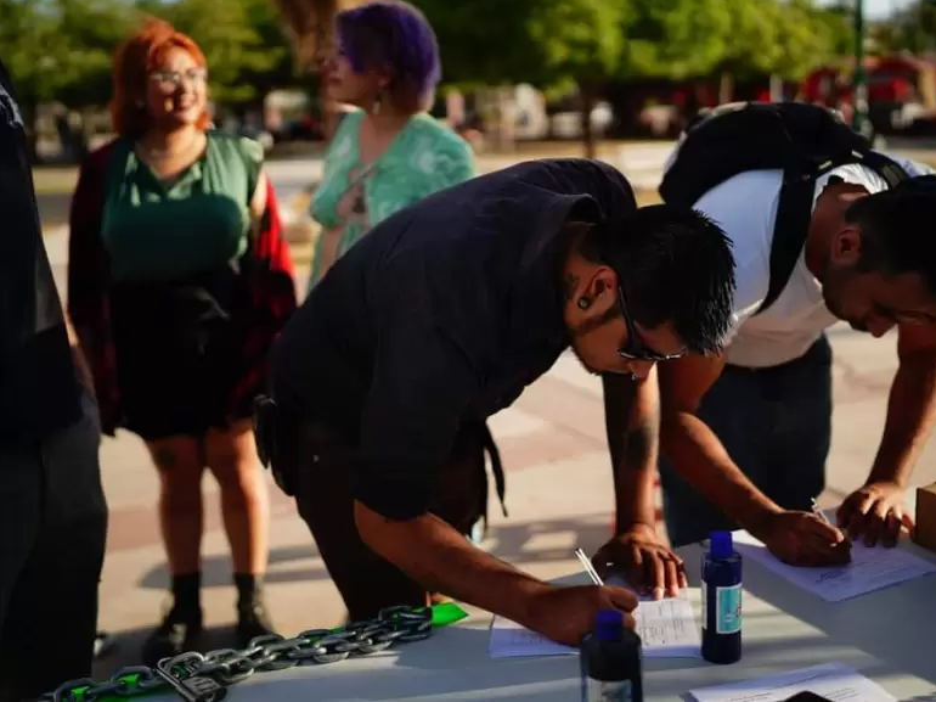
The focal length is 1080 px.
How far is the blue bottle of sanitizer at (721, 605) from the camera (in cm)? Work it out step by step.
Edge pixels: (722, 530), (721, 664)
Physical size ~ 21.4 cm
Size in the image = sqrt((722 - 721)**2 + (664 - 530)**2) = 134 px
Distance = focal length * physical size / size in the image = 1080 * 21.4 / 134 = 172.5 cm
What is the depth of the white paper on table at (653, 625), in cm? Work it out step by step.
Edge pixels: (492, 623), (698, 623)
Physical size ~ 34.7 cm
Size in the image = 698 - 492 = 206 px
Distance = focal length * physical size / size in the image = 1080 * 34.7 / 206 = 181.9 cm
